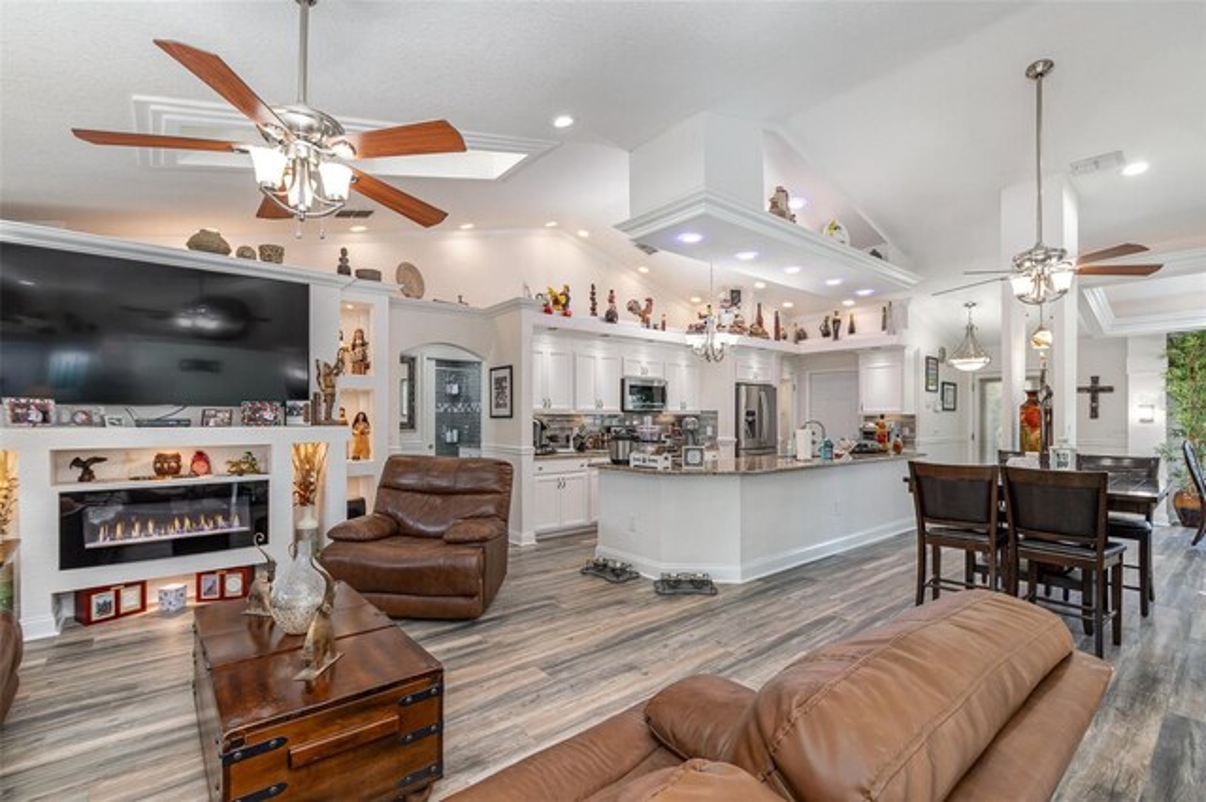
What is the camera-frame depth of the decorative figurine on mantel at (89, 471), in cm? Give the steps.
Edge pixels: (70, 461), (106, 461)
Physical span parallel to the image plane ≈ 24.7 cm
Span in the image = 106 − 70 = 36 px
Focal length ≈ 560 px
Distance = focal length × physical span / span in the image = 560 × 24.7 / 36 = 384.2 cm
